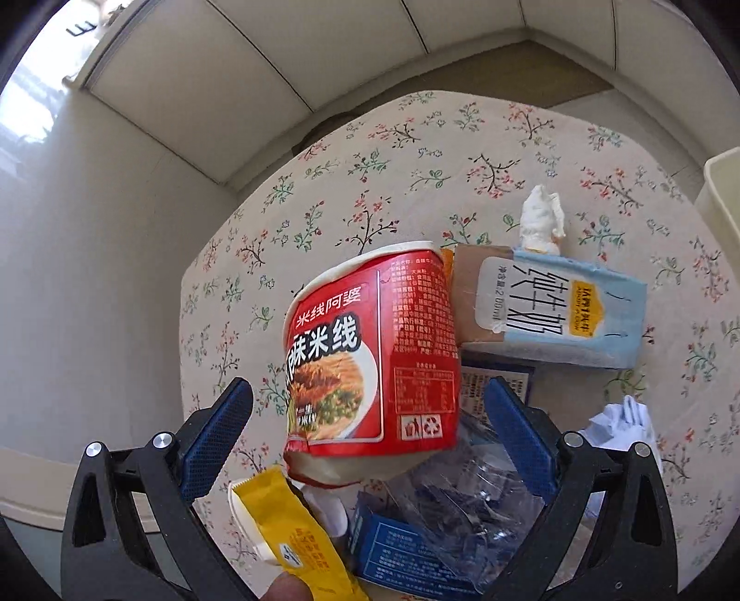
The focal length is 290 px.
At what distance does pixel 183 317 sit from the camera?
36.2 cm

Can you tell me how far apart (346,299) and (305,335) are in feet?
0.084

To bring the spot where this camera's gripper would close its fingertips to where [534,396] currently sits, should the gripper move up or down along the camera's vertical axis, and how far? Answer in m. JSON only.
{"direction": "down", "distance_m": 0.025}

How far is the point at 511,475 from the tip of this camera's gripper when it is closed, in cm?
10.8

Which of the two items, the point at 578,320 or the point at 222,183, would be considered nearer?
the point at 578,320

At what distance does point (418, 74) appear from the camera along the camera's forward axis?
69.5cm

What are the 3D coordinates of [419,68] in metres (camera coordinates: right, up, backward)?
(0.159, 0.744, -0.674)

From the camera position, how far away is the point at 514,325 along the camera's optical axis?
12.1 cm

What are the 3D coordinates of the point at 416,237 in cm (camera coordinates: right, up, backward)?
(3.7, 5.1, -22.1)

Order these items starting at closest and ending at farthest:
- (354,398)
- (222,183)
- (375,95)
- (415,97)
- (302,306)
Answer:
(354,398) → (302,306) → (415,97) → (375,95) → (222,183)

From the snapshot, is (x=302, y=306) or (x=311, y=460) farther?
(x=302, y=306)

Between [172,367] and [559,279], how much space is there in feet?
1.967

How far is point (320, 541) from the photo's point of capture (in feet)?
0.444

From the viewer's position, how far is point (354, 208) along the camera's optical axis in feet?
0.838

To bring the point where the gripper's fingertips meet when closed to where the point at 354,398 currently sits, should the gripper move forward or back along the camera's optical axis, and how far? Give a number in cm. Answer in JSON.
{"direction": "back", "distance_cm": 3.4}

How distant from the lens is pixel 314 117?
75.9cm

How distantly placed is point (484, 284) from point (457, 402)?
0.056 meters

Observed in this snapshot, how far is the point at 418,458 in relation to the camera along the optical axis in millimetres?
103

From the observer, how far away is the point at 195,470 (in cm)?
5.9

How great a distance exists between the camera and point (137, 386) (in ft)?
1.185

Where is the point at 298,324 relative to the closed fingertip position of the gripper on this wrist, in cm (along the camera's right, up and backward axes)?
(-3.4, 2.4, -0.4)

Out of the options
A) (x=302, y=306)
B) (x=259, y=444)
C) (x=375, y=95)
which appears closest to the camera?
(x=302, y=306)

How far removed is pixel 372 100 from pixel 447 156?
2.381 feet

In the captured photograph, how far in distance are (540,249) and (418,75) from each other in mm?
896

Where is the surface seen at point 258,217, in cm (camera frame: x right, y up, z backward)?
(-13.3, 10.2, -31.3)

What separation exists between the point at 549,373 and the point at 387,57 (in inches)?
35.18

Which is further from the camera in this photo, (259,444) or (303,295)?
(259,444)
